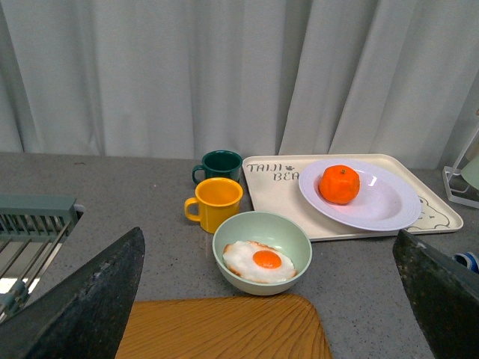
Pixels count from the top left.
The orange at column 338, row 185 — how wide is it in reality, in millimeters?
71 mm
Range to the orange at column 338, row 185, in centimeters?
54.2 cm
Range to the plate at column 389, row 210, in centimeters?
56.6 cm
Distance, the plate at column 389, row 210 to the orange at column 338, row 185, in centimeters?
11.9 cm
